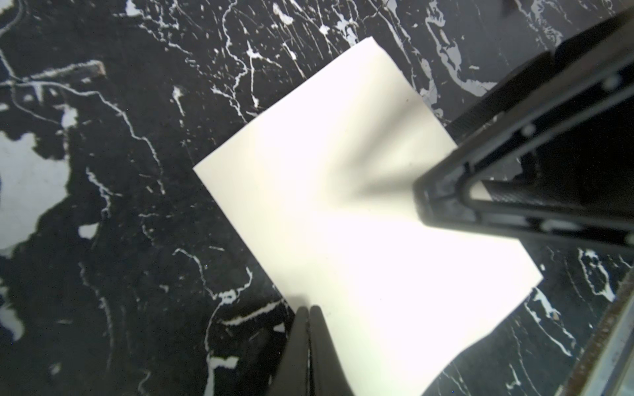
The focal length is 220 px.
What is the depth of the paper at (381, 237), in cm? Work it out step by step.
Actual size ≈ 15.5 cm
Opposite edges: (281, 100), (463, 349)
Apparent size = √((463 - 281)² + (349 - 100)²) = 308 px
Distance from the camera = focal length · actual size / apparent size = 220 · 15.5 / 308 = 11.1 cm
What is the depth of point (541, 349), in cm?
13.2
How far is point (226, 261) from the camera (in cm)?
9.5
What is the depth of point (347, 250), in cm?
10.7
